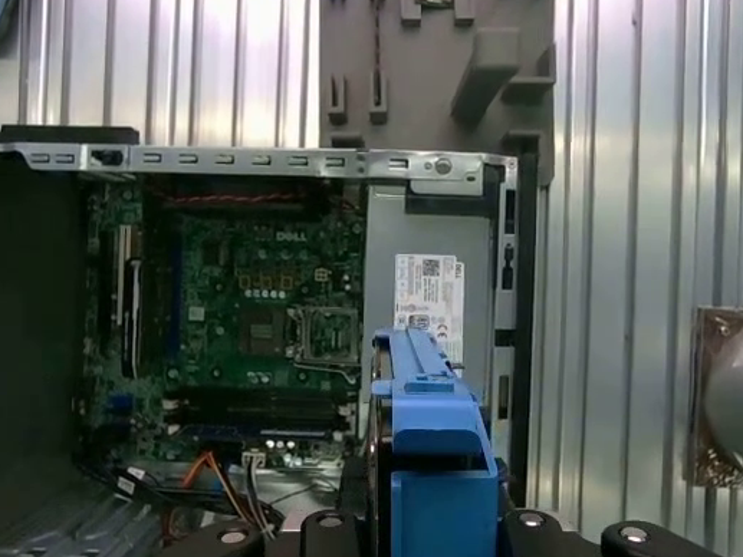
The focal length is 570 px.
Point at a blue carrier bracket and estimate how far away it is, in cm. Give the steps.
Position in the image: (446, 473)
Endpoints: (394, 469), (493, 460)
Apparent size = sqrt((493 - 394)**2 + (469 - 460)**2) = 99 px
Actual size ~ 2.1 cm
Distance = focal length * actual size / apparent size = 570 * 2.1 / 99 = 12.1 cm
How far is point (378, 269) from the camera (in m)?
0.355
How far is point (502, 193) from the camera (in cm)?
34.4
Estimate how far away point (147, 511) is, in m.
0.438
